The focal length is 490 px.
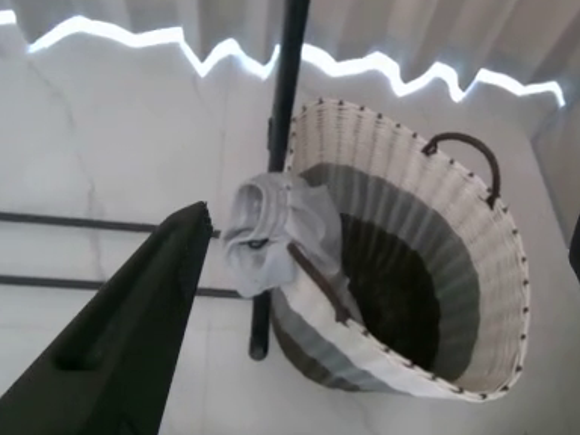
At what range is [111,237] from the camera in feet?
3.699

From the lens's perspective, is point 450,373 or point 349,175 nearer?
point 450,373

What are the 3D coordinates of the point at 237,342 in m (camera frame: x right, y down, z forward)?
(-0.106, 0.262, 1.040)

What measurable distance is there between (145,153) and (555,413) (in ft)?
3.741

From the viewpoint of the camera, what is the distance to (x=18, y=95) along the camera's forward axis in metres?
1.278

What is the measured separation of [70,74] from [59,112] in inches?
4.73

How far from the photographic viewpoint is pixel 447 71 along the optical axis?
145.5 centimetres

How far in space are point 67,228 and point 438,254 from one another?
79.7 centimetres

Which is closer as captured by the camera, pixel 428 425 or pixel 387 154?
pixel 387 154

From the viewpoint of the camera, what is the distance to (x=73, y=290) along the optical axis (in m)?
1.061

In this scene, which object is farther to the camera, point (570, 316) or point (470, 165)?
point (470, 165)

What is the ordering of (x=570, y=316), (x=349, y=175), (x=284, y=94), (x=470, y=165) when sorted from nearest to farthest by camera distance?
(x=284, y=94)
(x=349, y=175)
(x=570, y=316)
(x=470, y=165)

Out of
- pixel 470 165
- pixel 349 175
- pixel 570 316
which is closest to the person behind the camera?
pixel 349 175

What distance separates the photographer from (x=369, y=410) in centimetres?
99.4

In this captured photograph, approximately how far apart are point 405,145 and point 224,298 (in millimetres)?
526

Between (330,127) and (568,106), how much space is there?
0.885 metres

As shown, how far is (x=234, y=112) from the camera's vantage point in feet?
4.346

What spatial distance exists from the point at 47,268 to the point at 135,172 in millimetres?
284

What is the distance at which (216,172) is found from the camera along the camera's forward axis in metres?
1.235

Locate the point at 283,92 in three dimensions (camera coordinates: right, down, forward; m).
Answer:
(-0.006, -0.155, 0.616)

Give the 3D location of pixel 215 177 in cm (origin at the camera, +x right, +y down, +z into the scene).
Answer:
(-17.7, -9.7, 122.7)

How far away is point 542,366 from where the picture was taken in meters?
1.074

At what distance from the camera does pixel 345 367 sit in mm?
795
